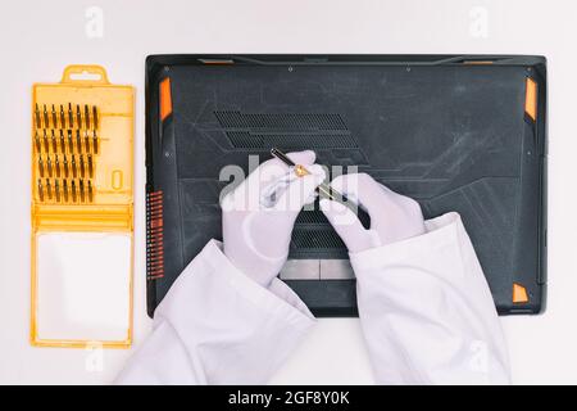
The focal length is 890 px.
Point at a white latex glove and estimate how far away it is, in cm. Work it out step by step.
Location: (267, 215)
Opposite edges: (239, 269), (300, 152)
Apparent size = √((300 − 239)² + (269 − 152)²) = 132 px
Real size ≈ 12.3 cm
Depth = focal length × real size ÷ apparent size = 890 × 12.3 ÷ 132 = 82.9 cm
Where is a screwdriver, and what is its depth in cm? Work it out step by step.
Location: (323, 188)
Opposite edges: (271, 149), (369, 220)
Apparent size = √((369 − 271)² + (220 − 149)²) = 121 px
Real size ≈ 11.4 cm
Depth = focal length × real size ÷ apparent size = 890 × 11.4 ÷ 121 = 83.9 cm
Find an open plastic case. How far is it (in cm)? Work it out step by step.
Location: (82, 212)
Opposite edges: (82, 66), (82, 346)
Apparent size = 346 − 66 = 280 px
Real size ≈ 28.1 cm
Depth = focal length × real size ÷ apparent size = 890 × 28.1 ÷ 280 = 89.3 cm
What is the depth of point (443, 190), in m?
0.888
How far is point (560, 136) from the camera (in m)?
0.905
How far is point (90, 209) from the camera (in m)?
0.898
